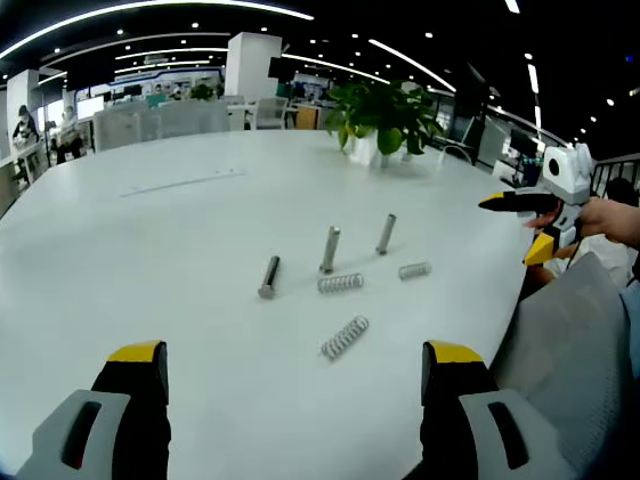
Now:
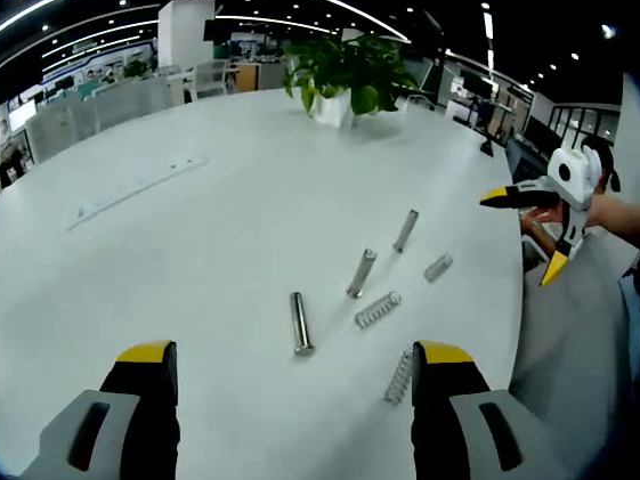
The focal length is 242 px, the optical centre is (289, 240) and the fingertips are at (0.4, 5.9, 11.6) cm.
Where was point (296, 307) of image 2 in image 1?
[272, 265]
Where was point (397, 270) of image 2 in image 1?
[373, 265]
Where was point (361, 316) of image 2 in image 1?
[322, 283]
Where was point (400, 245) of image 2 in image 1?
[383, 248]
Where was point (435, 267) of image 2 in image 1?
[410, 268]
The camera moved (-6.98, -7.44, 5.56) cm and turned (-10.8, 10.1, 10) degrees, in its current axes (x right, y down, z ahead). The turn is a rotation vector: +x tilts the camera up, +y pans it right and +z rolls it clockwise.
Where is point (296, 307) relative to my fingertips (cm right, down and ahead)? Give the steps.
Same point in image 1: (272, 265)
Lens distortion: small
Without the rotation = (272, 265) rotated by (10.8, -10.1, -10) degrees = (229, 226)
Parallax in y = 226 - 307 = -81 px
Pixels from centre = 226 - 240 = -14 px
Depth = (focal length * move down - pixels from centre * move ahead) / parallax = (242 * (-7.44) - (-14) * 5.56) / (-81) = (-1800.48 - (-77.84)) / (-81) = -1722.64 / (-81) = 21.3 cm
Right of the camera = (x - centre x) * depth / focal length = (296 - 289) * 21.3 / 242 = 0.6 cm
Down from the camera = (y - centre y) * depth / focal length = (307 - 240) * 21.3 / 242 = 5.9 cm
From the fingertips = (right, down, depth) - fingertips = (0.6, 5.9, 21.3) - (0.4, 5.9, 11.6) = (0.2, 0.0, 9.7) cm
Would closing now pinch that exact spot? no
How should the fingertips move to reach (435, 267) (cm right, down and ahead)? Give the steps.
Same point in image 1: (410, 268)
Lens distortion: too large to triangulate
Depth by eye ≈ 24.8 cm
Right of the camera ≈ 17.3 cm
Down from the camera ≈ 3.1 cm
From the fingertips = (right, down, depth) - fingertips = (17.3, 3.1, 24.8) - (0.4, 5.9, 11.6) = (16.9, -2.8, 13.2) cm
Would closing now pinch that exact spot? no
